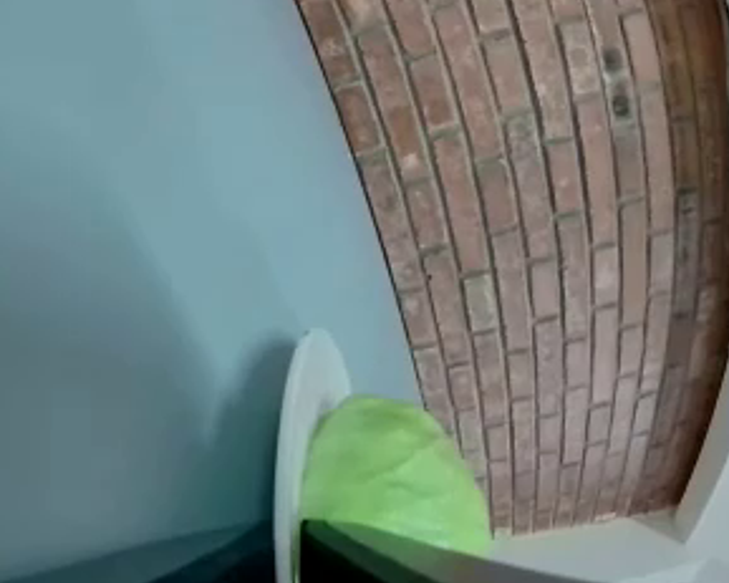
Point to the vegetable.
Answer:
(394,473)

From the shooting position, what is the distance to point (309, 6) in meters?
0.497

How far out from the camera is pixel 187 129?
5.17 inches

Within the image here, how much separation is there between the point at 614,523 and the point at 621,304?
0.692 metres

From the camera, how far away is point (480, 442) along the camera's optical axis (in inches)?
31.69

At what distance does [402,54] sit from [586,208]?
0.371 m

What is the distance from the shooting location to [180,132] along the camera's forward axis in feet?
0.410

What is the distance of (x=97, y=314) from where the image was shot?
0.072 metres

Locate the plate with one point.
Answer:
(309, 394)

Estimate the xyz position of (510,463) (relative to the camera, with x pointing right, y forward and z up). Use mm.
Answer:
(353, 826, -389)

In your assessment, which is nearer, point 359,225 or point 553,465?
point 359,225

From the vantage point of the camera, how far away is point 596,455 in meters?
0.807

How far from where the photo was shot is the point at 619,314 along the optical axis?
66.8cm

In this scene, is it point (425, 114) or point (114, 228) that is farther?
point (425, 114)

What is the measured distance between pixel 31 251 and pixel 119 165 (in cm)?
4.1

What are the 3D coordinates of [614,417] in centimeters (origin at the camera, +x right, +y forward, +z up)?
(56.1, 76.1, -25.9)

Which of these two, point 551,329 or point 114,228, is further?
point 551,329

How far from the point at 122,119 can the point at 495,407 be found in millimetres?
807

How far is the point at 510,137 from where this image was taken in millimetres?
566
